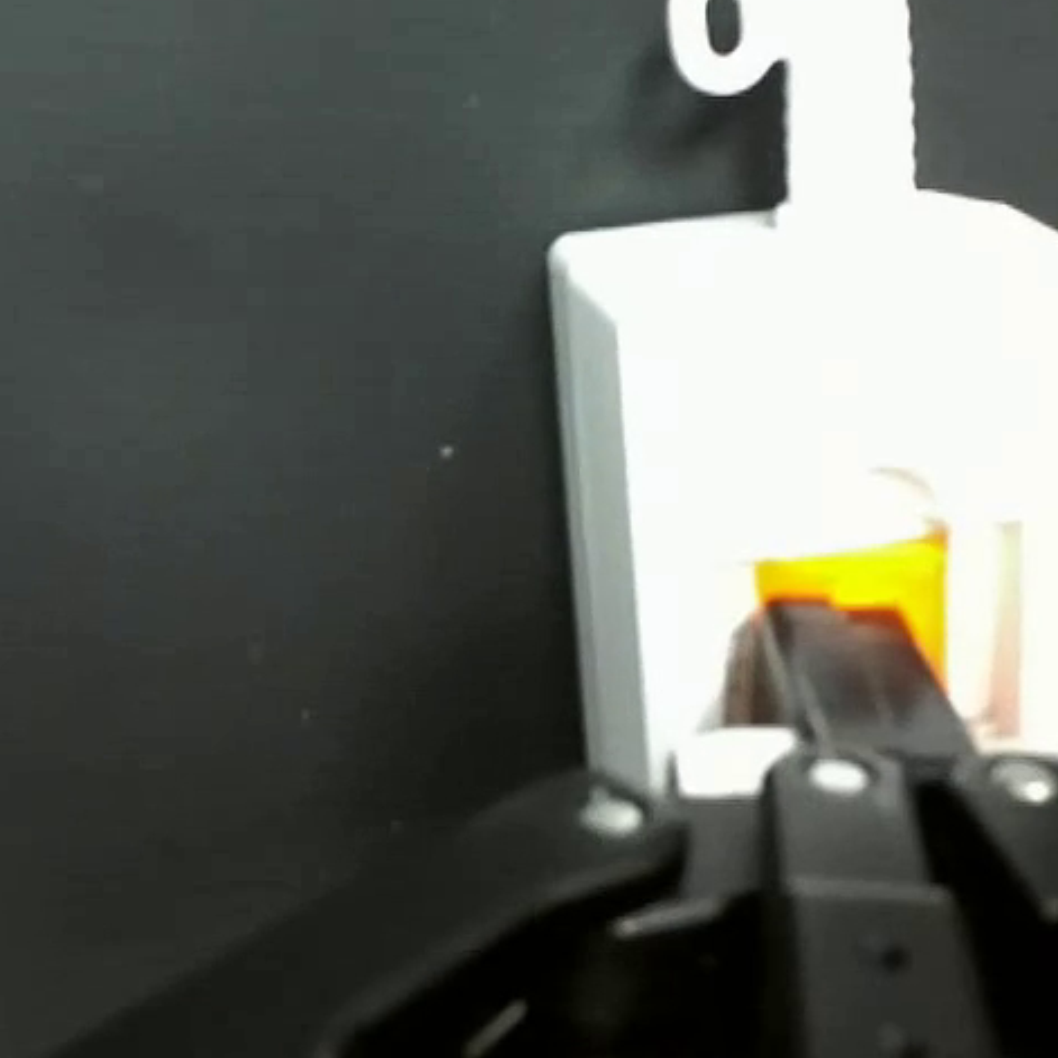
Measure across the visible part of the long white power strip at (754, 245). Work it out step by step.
Real size ≈ 5.1 cm
Opposite edges: (550, 262), (1041, 222)
Size in pixels = sqrt((1041 - 550)^2 + (262 - 222)^2) = 493 px
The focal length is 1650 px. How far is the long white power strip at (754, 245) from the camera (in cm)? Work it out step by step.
Distance = focal length * real size / size in pixels = 1650 * 5.1 / 493 = 17.1 cm
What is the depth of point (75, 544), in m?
0.192
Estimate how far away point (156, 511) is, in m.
0.193
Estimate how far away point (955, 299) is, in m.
0.160
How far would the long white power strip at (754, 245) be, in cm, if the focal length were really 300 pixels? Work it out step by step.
Distance = focal length * real size / size in pixels = 300 * 5.1 / 493 = 3.1 cm
